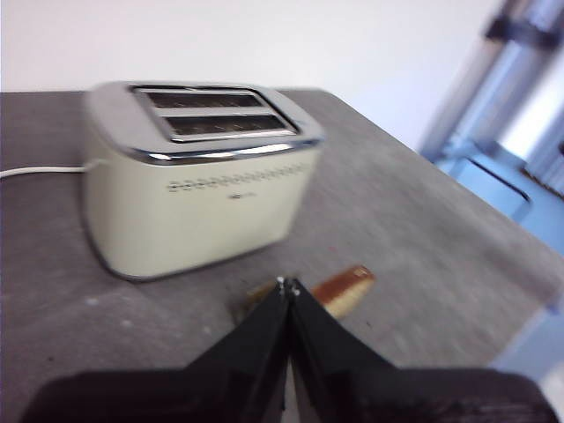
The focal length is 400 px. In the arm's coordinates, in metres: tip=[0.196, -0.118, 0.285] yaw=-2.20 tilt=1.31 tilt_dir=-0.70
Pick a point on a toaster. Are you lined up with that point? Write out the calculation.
Toaster: at (200, 167)
Spot straight below the gripper: below the image
Offset right in the image ≈ -0.056 m
Offset up in the image ≈ 0.230 m
Image right, in the arm's axes = (cos(yaw), sin(yaw)) = (cos(-2.20), sin(-2.20)) = (-0.589, -0.808)
Image up, in the arm's axes = (-sin(yaw), cos(yaw)) = (0.808, -0.589)
Move = offset right × image right + offset up × image up = -0.056 × (-0.589, -0.808) + 0.230 × (0.808, -0.589) = (0.219, -0.090) m
New position = tip + move = (0.196, -0.118) + (0.219, -0.090) = (0.415, -0.208) m
Length of the move = √(0.219² + (-0.090)²) = 0.237 m
Lined up (within 0.02 m)? 0.237 ≥ 0.02, so no
